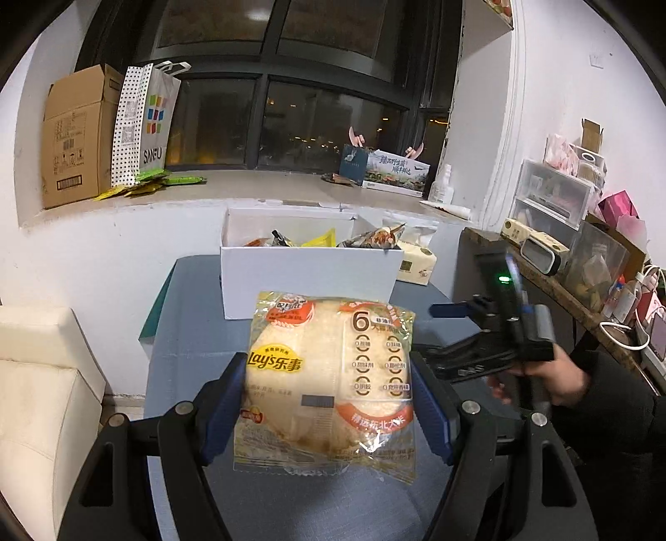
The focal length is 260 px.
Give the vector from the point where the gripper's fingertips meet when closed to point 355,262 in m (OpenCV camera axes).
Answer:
(0.040, -0.073, 0.246)

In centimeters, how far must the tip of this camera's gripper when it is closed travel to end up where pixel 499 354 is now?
15.8

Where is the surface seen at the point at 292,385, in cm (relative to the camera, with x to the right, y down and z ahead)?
(-1.5, 4.0, 9.9)

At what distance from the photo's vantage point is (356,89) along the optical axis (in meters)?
0.844

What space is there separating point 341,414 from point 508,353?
0.566 feet

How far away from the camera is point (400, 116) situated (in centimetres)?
100.3

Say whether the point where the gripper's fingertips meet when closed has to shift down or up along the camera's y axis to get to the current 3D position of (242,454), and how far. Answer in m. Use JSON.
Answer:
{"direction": "down", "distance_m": 0.042}

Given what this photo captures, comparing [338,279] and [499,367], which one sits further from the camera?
[338,279]

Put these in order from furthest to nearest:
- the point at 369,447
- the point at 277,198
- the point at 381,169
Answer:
the point at 381,169 → the point at 277,198 → the point at 369,447

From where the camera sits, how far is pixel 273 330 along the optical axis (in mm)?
114

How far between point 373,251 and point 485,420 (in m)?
0.328

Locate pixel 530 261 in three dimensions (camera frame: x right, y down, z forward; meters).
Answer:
(0.584, -0.079, 0.568)

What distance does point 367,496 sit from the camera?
0.181 meters

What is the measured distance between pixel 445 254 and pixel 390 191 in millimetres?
339

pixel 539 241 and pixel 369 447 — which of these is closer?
pixel 369 447

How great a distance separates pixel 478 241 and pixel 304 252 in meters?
0.630

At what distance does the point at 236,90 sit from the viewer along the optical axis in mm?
736

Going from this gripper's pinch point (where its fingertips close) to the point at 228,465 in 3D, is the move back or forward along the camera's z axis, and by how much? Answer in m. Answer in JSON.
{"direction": "forward", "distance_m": 0.055}

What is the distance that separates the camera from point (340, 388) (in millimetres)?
99

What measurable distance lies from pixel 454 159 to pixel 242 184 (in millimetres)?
784

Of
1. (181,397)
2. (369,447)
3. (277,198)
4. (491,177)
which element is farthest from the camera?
(491,177)

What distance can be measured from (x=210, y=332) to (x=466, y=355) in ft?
1.048

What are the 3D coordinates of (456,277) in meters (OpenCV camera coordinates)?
(0.477, -0.042, 0.873)

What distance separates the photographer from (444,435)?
67mm

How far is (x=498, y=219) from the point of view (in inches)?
30.04

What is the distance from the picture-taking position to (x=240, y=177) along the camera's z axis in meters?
0.744

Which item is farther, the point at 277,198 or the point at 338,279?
the point at 277,198
